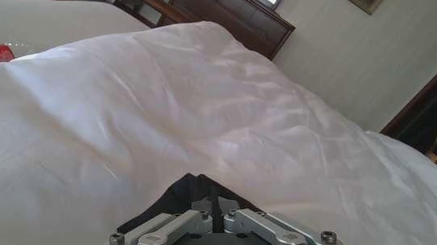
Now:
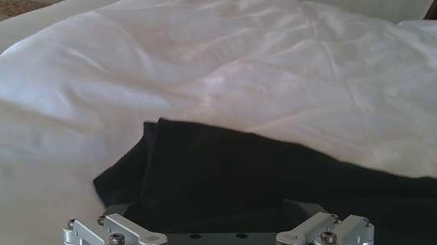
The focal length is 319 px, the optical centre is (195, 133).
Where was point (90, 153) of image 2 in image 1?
[119, 196]
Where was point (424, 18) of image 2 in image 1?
[381, 131]
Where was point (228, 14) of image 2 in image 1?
[238, 76]
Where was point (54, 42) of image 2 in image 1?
[100, 62]
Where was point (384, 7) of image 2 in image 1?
[352, 110]
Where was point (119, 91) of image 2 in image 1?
[149, 132]
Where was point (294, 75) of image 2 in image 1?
[294, 161]
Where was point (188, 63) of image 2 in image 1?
[206, 118]
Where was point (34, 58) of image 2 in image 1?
[81, 73]
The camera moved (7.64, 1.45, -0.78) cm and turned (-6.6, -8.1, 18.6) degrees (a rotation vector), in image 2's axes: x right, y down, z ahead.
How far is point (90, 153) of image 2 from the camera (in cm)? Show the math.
Match in image 1: (119, 196)
Lens distortion: small
With the camera's turn undone = (119, 196) rotated by (6.6, 8.1, -18.6) degrees = (183, 171)
Parallax in x = 183 - 90 = 93 px
Pixels from centre = 183 - 195 = -12 px
Depth = (focal length × move right - pixels from centre × move ahead) / parallax = (319 × 7.64 - (-12) × (-0.78)) / 93 = (2437.16 - 9.36) / 93 = 2427.8 / 93 = 26.1 cm
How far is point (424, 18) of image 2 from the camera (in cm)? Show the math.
Match in image 1: (381, 131)
Lens distortion: small
With the camera's turn undone = (381, 131) rotated by (6.6, 8.1, -18.6) degrees = (433, 18)
Parallax in x = 433 - 424 = 9 px, too small to triangulate
Depth ≈ 321.0 cm
